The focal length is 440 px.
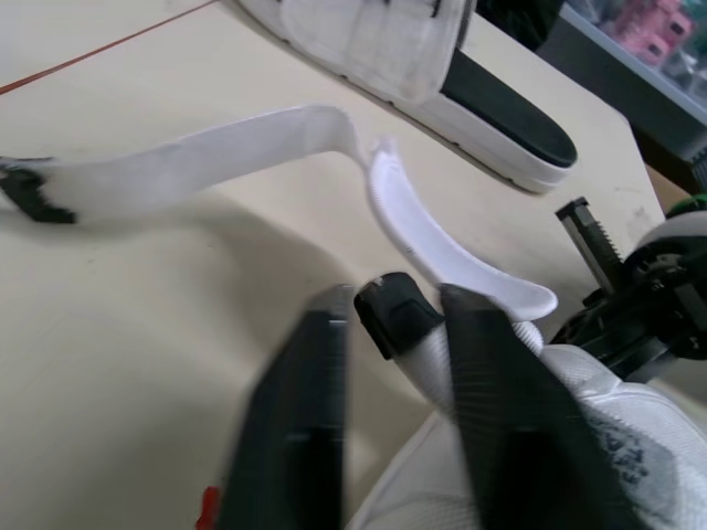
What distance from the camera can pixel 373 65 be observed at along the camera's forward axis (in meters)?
0.26

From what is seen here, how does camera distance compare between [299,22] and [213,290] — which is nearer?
[213,290]

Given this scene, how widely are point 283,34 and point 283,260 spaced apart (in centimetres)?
16.4

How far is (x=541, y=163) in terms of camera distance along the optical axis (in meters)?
0.29

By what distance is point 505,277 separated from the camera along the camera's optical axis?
13.6 cm

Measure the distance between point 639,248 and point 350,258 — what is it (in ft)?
0.43

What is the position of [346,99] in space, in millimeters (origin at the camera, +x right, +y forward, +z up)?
(-6, 278, 106)

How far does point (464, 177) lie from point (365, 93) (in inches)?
3.31

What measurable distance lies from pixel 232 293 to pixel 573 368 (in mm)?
116

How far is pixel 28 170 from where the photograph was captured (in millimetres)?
126

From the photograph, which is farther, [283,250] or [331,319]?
[283,250]

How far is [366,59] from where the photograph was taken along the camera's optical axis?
0.26m

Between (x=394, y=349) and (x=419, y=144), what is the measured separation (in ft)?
0.70

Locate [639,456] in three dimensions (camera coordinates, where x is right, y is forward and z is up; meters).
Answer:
(0.061, 0.093, -0.041)

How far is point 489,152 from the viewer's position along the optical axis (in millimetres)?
287

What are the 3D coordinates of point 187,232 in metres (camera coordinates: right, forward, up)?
(-0.064, 0.167, 0.013)

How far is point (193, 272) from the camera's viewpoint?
15.7 centimetres

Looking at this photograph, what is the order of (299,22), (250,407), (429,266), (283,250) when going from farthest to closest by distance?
(299,22), (283,250), (429,266), (250,407)

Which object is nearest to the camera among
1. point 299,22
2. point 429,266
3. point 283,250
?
point 429,266

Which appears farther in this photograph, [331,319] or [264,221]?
[264,221]

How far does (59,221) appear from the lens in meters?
0.14

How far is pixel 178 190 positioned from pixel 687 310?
197 mm

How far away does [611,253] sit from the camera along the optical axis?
0.20 meters
